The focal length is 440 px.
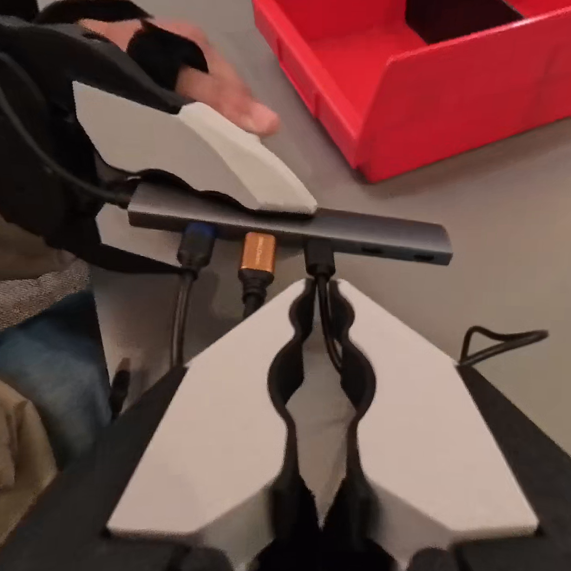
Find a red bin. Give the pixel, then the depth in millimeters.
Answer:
[481,100], 305 millimeters

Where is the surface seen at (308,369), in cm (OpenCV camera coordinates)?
(1.6, 5.2, 25.9)

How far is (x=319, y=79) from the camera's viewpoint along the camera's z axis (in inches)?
13.04

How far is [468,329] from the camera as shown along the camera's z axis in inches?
10.30

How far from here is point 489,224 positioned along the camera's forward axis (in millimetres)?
310

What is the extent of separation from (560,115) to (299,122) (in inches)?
8.56

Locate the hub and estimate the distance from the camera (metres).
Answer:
[380, 232], 0.167 metres

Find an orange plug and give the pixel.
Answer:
[258,255]

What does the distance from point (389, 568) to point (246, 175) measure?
0.185 meters

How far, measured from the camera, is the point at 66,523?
0.213 feet

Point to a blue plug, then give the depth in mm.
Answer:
(197,243), 158 mm

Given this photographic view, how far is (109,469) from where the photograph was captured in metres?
0.073

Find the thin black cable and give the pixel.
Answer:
(327,325)

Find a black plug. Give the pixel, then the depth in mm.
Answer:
[320, 257], 153 mm

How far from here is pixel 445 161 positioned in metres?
0.350

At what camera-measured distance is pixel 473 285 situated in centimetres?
28.2

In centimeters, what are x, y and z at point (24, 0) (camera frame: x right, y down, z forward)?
(-50.1, -54.9, 97.4)

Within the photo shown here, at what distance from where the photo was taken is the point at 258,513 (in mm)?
66
